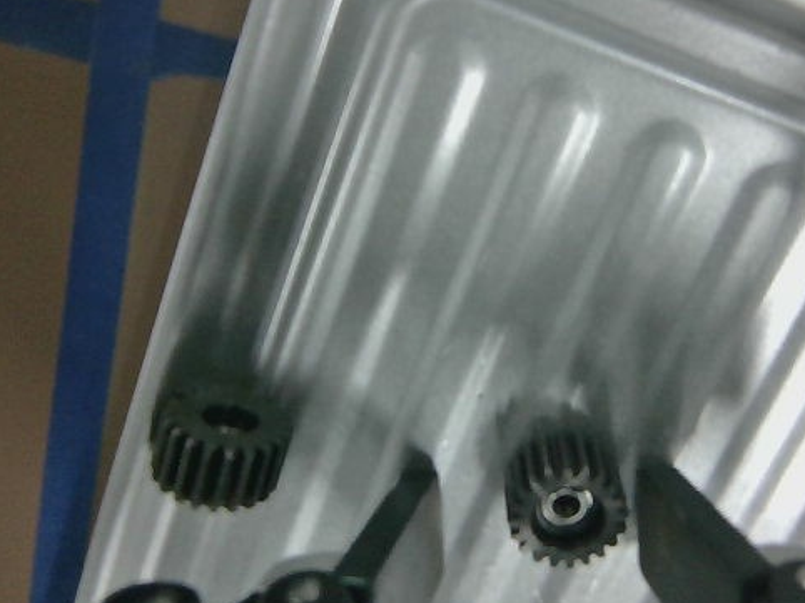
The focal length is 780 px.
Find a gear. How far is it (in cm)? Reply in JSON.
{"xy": [567, 508], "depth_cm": 14.1}
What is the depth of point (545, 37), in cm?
12.6
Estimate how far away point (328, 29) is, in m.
0.123
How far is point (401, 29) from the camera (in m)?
0.125
